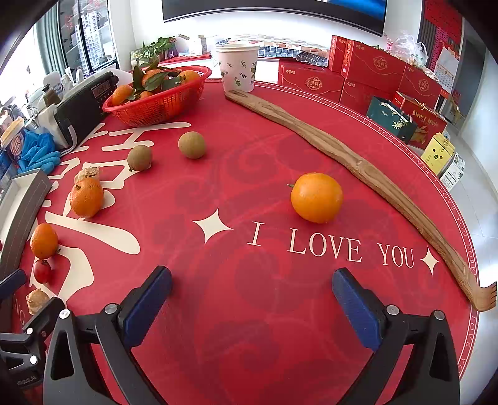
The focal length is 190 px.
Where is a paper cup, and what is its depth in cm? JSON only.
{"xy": [238, 69], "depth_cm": 23.1}
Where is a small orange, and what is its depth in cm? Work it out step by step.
Pixel: (317, 198)
Endpoints: (307, 220), (326, 174)
Apparent size = sqrt((326 - 307)**2 + (220 - 174)**2) = 50 px
Actual size ~ 3.3 cm
Depth = focal length * actual size / apparent size = 190 * 3.3 / 50 = 12.5 cm
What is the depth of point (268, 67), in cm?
108.9
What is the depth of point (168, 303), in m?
0.102
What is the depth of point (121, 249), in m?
0.120
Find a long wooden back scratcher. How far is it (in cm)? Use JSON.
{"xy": [358, 168], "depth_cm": 15.8}
